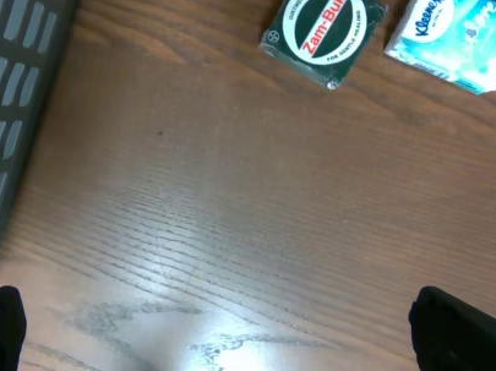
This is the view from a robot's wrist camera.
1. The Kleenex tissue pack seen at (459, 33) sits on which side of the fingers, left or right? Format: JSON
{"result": "right"}
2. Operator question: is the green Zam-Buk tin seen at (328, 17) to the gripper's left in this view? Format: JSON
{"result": false}
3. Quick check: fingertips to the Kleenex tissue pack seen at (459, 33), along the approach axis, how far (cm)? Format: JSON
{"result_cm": 20.0}
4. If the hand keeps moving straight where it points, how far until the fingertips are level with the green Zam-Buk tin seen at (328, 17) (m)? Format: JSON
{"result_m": 0.211}
